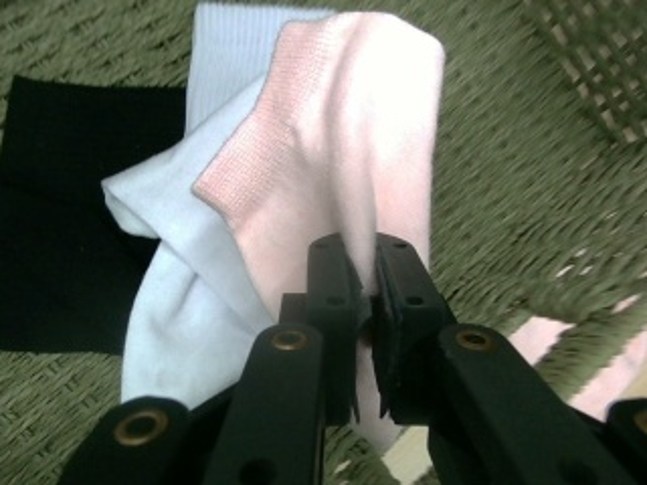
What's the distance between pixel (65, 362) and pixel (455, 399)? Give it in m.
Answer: 0.192
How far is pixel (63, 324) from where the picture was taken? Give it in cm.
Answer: 19.0
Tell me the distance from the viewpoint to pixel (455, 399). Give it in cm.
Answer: 6.4
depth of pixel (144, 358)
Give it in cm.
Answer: 17.4
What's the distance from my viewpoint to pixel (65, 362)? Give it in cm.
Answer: 19.6
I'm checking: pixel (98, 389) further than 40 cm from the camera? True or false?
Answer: false
